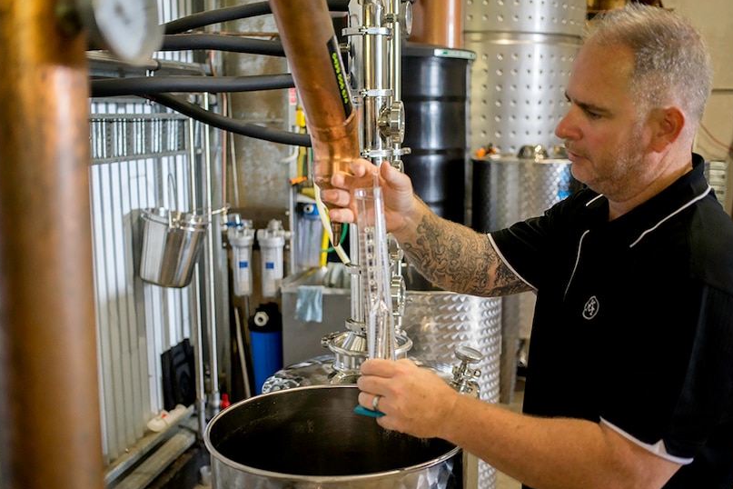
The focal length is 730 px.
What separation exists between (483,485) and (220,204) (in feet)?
5.40

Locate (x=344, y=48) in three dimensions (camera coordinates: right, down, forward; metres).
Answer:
(-0.05, -0.44, 1.65)

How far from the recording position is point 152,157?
275 cm

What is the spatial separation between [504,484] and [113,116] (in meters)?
2.17

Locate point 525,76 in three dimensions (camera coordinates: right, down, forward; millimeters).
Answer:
(787, -830, 3634)

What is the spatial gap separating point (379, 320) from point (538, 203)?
2460 millimetres

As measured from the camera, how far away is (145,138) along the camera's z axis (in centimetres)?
271

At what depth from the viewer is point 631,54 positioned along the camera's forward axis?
1.29m

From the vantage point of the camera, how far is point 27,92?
1.14ft

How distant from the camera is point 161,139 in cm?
284

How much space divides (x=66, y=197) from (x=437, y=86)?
9.33 ft

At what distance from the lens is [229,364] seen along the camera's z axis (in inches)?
135

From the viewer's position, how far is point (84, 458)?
0.38 m

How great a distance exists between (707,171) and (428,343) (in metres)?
2.29

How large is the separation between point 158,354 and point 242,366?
518 mm

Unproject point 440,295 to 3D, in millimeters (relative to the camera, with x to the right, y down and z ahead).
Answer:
(281, 193, 2767)

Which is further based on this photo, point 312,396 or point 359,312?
point 359,312

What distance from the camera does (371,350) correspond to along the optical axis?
1.14 meters

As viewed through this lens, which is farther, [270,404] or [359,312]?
[359,312]

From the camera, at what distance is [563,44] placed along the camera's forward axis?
3.68 meters

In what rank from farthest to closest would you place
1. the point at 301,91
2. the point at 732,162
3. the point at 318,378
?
1. the point at 732,162
2. the point at 318,378
3. the point at 301,91

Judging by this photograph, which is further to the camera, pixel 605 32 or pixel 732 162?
pixel 732 162

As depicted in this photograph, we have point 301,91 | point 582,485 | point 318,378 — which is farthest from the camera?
point 318,378
